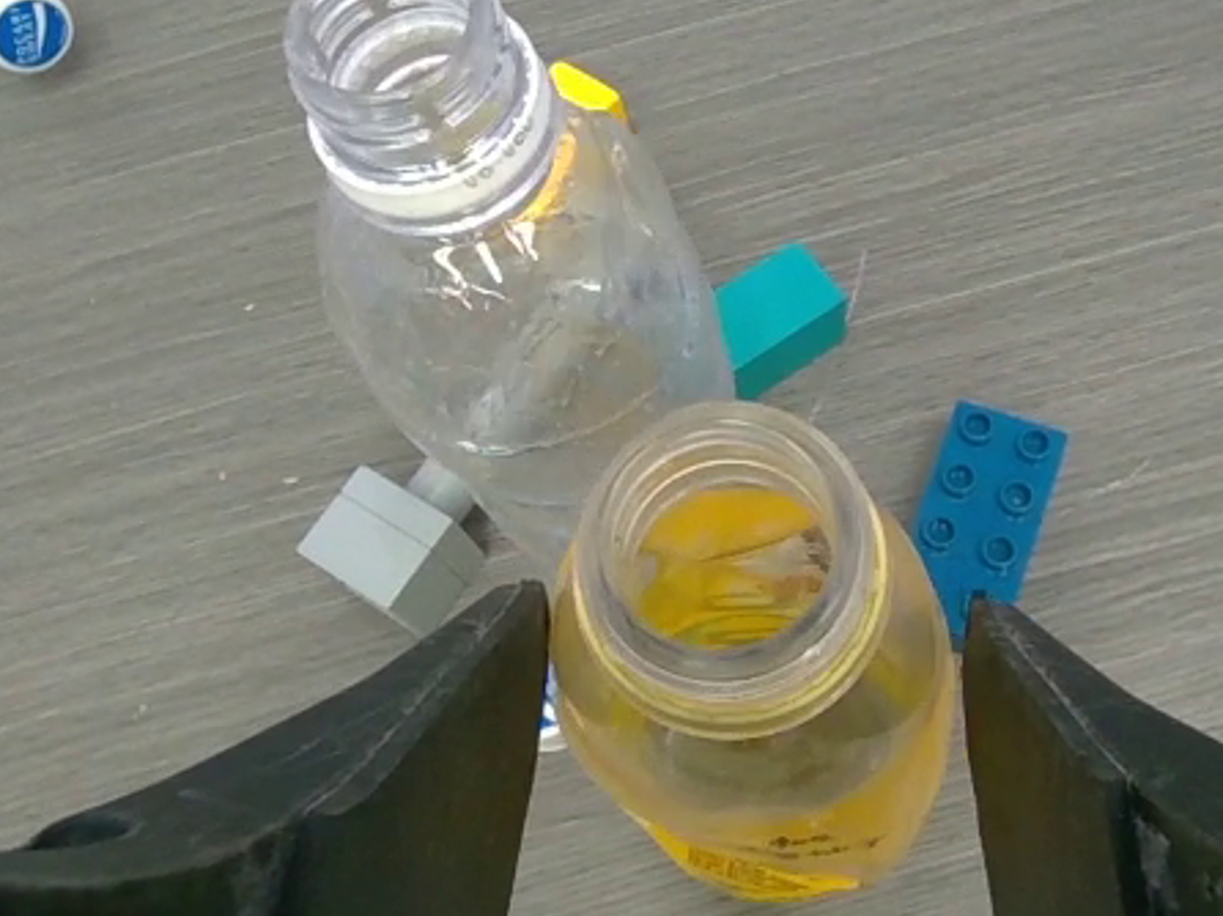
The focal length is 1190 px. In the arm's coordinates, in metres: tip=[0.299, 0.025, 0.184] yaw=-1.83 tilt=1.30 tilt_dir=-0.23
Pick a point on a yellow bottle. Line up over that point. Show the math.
Yellow bottle: pixel (728, 747)
Spot straight below the gripper: (748, 625)
Gap right in the image ≈ -0.002 m
Gap up in the image ≈ -0.016 m
Image right, in the arm's axes = (cos(yaw), sin(yaw)) = (cos(-1.83), sin(-1.83)) = (-0.256, -0.967)
Image up, in the arm's axes = (-sin(yaw), cos(yaw)) = (0.967, -0.256)
Move = gap right × image right + gap up × image up = -0.002 × (-0.256, -0.967) + (-0.016) × (0.967, -0.256) = (-0.015, 0.006) m
Target = tip + move = (0.299, 0.025) + (-0.015, 0.006) = (0.284, 0.031) m
Length of the move = √((-0.015)² + 0.006²) = 0.016 m
Lined up to begin with (within 0.02 m)? 0.016 < 0.02, so yes
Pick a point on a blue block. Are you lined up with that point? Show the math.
Blue block: pixel (1002, 451)
Spot straight below the gripper: (748, 625)
Gap right in the image ≈ 0.051 m
Gap up in the image ≈ 0.094 m
Image right, in the arm's axes = (cos(yaw), sin(yaw)) = (cos(-1.83), sin(-1.83)) = (-0.256, -0.967)
Image up, in the arm's axes = (-sin(yaw), cos(yaw)) = (0.967, -0.256)
Move = gap right × image right + gap up × image up = 0.051 × (-0.256, -0.967) + 0.094 × (0.967, -0.256) = (0.078, -0.073) m
Target = tip + move = (0.299, 0.025) + (0.078, -0.073) = (0.377, -0.048) m
Length of the move = √(0.078² + (-0.073)²) = 0.107 m
Lined up (within 0.02 m)? 0.107 ≥ 0.02, so no
